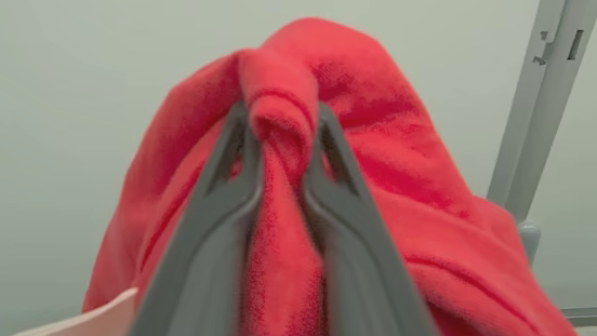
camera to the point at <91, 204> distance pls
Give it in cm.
Roughly 52.5 cm
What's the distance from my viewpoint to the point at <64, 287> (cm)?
Roughly 57.4 cm
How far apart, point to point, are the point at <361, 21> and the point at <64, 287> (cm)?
Roughly 42.0 cm
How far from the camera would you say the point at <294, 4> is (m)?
Roughly 0.458 m
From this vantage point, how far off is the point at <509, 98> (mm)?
Roughly 568 mm
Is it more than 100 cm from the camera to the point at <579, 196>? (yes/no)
No
